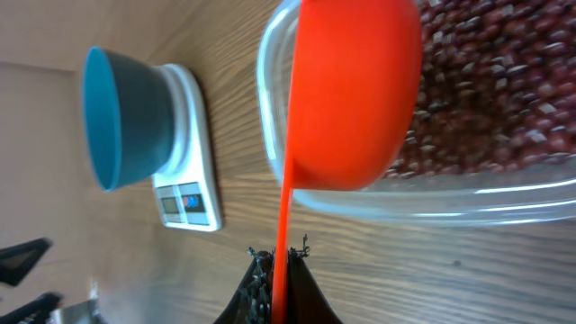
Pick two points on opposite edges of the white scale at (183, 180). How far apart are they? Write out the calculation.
Real span ≈ 21.1 cm
Edge pixels: (166, 65), (191, 230)
Apparent span = sqrt((191 - 166)^2 + (230 - 65)^2) = 167 px
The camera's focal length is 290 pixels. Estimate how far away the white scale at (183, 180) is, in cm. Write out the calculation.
Distance = focal length * real span / apparent span = 290 * 21.1 / 167 = 36.6 cm
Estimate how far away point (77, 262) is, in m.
0.955
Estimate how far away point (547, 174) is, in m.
0.110
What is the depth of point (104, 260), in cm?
83.8
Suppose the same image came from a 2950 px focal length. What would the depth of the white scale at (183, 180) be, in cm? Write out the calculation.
Distance = focal length * real span / apparent span = 2950 * 21.1 / 167 = 372.7 cm
